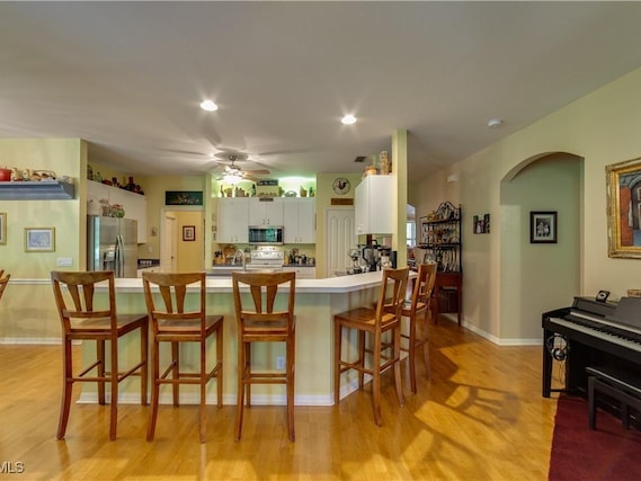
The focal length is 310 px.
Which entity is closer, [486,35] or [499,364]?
[486,35]

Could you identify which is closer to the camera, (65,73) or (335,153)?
(65,73)

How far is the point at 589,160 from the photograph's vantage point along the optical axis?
9.53 ft

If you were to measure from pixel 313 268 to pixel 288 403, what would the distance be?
13.6 feet

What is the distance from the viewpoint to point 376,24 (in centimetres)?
189

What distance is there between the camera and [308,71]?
7.88 ft

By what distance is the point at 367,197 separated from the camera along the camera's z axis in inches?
156

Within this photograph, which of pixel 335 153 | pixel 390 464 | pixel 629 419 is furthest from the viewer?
pixel 335 153

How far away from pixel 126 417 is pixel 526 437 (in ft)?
9.47

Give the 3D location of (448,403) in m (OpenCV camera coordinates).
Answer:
(1.06, 1.35, 2.64)

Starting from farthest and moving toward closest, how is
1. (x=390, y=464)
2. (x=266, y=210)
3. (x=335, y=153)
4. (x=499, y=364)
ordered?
(x=266, y=210), (x=335, y=153), (x=499, y=364), (x=390, y=464)

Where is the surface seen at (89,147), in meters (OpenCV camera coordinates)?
(-3.21, -1.30, 4.21)

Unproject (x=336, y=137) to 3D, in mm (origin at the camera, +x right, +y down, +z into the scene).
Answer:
(193, -1299, 3986)

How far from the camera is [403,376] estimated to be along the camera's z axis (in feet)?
10.3

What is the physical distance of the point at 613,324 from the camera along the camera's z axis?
2.27 metres

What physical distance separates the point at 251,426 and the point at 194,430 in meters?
0.40

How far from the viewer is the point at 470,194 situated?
489 cm

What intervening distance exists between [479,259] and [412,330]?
2353mm

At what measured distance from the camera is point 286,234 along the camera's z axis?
246 inches

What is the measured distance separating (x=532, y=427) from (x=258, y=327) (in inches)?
82.6

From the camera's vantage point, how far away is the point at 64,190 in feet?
12.5

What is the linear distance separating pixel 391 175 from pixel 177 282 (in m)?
2.80
